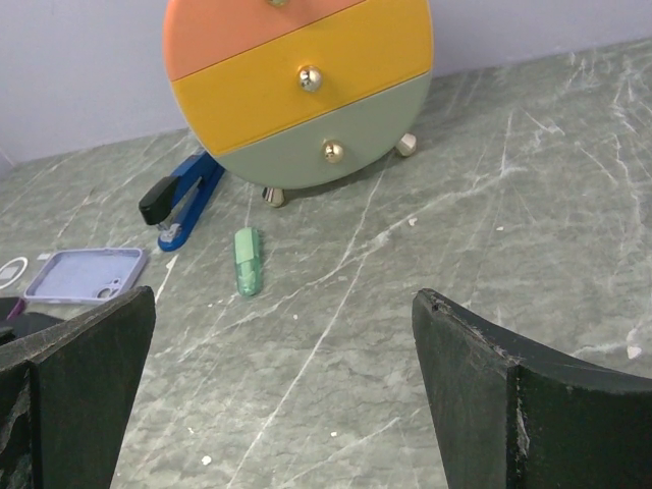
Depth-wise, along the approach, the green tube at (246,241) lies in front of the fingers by 21.2 centimeters.
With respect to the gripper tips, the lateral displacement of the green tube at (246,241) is 5.1 centimeters left.
